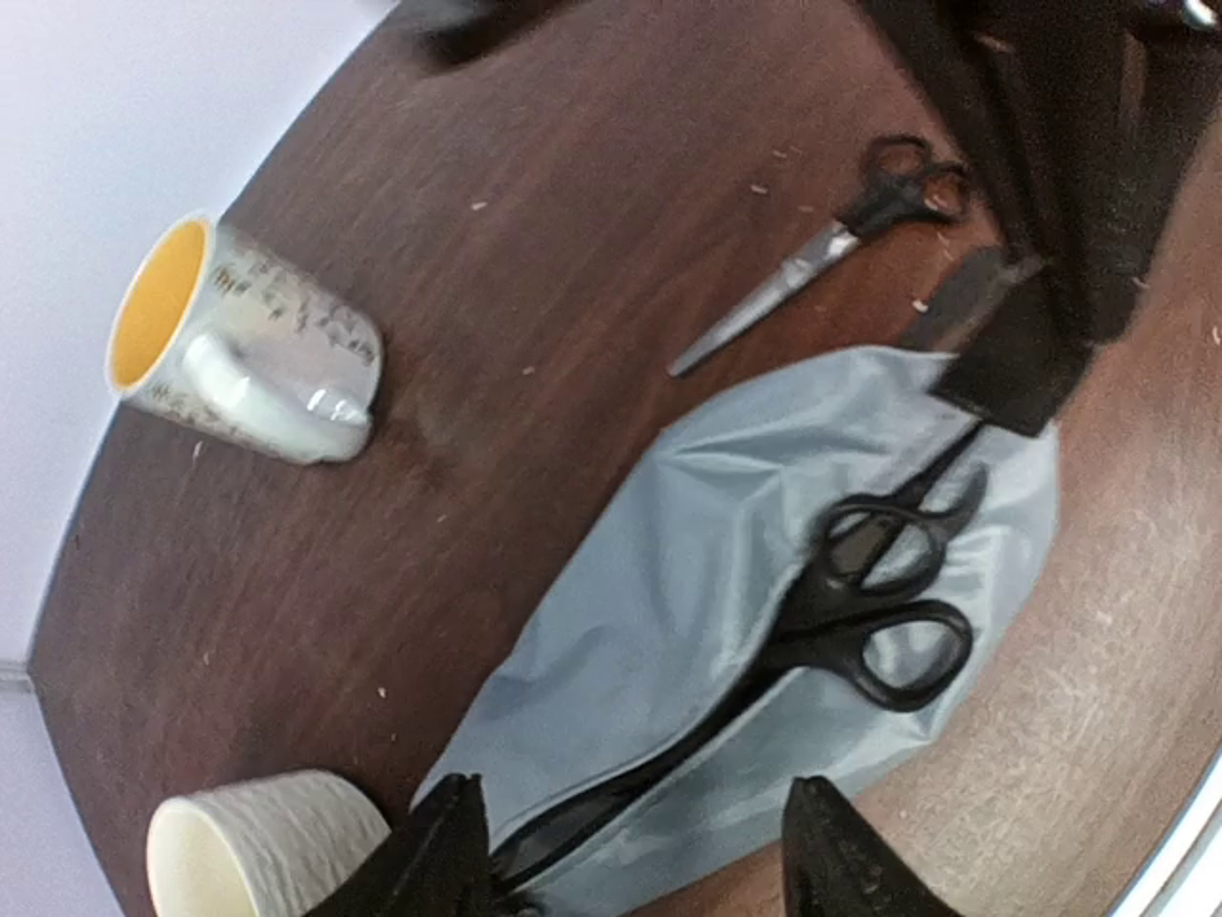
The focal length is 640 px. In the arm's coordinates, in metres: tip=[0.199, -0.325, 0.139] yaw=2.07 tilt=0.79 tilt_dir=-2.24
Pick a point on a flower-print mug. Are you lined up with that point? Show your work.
Flower-print mug: pixel (231, 344)
Where the gripper would land if lowered straight down: (769, 731)
Offset right in the picture ≈ -0.183 m
Offset up in the picture ≈ 0.136 m
Picture right, in the arm's axes = (cos(yaw), sin(yaw)) = (cos(2.07), sin(2.07)) = (-0.479, 0.878)
Picture up, in the arm's axes = (-sin(yaw), cos(yaw)) = (-0.878, -0.479)
Move = offset right × picture right + offset up × picture up = -0.183 × (-0.479, 0.878) + 0.136 × (-0.878, -0.479) = (-0.032, -0.226) m
Target = tip + move = (0.199, -0.325) + (-0.032, -0.226) = (0.167, -0.551) m
Distance to move = √((-0.032)² + (-0.226)²) = 0.228 m
Lined up (within 0.02 m)? 0.228 ≥ 0.02, so no
